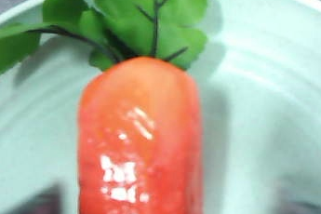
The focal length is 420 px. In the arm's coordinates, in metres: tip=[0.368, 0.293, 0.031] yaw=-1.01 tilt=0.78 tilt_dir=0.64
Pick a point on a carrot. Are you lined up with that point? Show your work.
Carrot: at (139, 187)
Where the gripper would land if lowered vertically: (169, 192)
Gap right in the image ≈ -0.006 m
Gap up in the image ≈ -0.004 m
Image right, in the arm's axes = (cos(yaw), sin(yaw)) = (cos(-1.01), sin(-1.01)) = (0.532, -0.847)
Image up, in the arm's axes = (-sin(yaw), cos(yaw)) = (0.847, 0.532)
Move = gap right × image right + gap up × image up = -0.006 × (0.532, -0.847) + (-0.004) × (0.847, 0.532) = (-0.007, 0.003) m
New position = tip + move = (0.368, 0.293) + (-0.007, 0.003) = (0.361, 0.296) m
Distance to move = √((-0.007)² + 0.003²) = 0.008 m
Lined up (within 0.02 m)? 0.008 < 0.02, so yes
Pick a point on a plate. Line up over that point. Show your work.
Plate: at (311, 123)
Where the gripper would land if lowered vertically: (169, 192)
Gap right in the image ≈ 0.050 m
Gap up in the image ≈ 0.027 m
Image right, in the arm's axes = (cos(yaw), sin(yaw)) = (cos(-1.01), sin(-1.01)) = (0.532, -0.847)
Image up, in the arm's axes = (-sin(yaw), cos(yaw)) = (0.847, 0.532)
Move = gap right × image right + gap up × image up = 0.050 × (0.532, -0.847) + 0.027 × (0.847, 0.532) = (0.049, -0.028) m
New position = tip + move = (0.368, 0.293) + (0.049, -0.028) = (0.417, 0.265) m
Distance to move = √(0.049² + (-0.028)²) = 0.056 m
Lined up before the move (within 0.02 m)? 0.056 ≥ 0.02, so no
